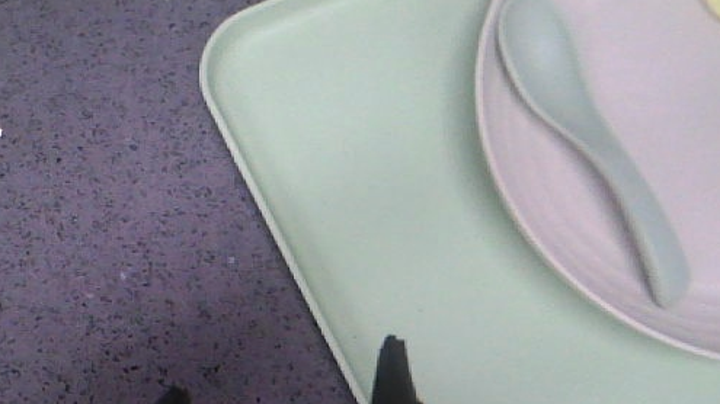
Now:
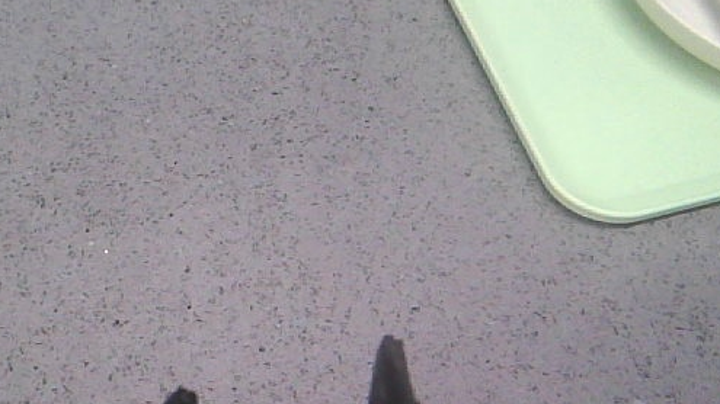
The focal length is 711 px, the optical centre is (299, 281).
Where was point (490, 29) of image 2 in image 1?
[331, 274]
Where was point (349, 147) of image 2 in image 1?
out of view
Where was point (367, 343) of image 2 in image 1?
out of view
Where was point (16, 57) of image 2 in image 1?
out of view
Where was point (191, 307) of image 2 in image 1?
out of view
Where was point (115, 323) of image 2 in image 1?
out of view
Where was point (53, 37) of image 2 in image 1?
out of view
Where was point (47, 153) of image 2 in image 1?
out of view
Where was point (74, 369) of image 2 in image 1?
out of view
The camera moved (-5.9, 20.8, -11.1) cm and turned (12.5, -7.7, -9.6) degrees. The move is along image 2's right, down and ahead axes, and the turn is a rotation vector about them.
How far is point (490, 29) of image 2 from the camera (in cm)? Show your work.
In image 1: (331, 274)
Lens distortion: small
Corrected for the turn = (331, 274) rotated by (-12.5, 7.7, 9.6) degrees = (417, 446)
Parallax in y = 446 - 29 = 417 px
Pixels from centre = 446 - 281 = 165 px
Depth = (focal length * move down - pixels from centre * move ahead) / parallax = (711 * 20.8 - 165 * (-11.1)) / 417 = (14788.8 - (-1831.5)) / 417 = 16620.3 / 417 = 39.9 cm
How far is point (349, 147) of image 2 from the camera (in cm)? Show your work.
In image 1: out of view, so can't triangulate
Depth: about 36.8 cm
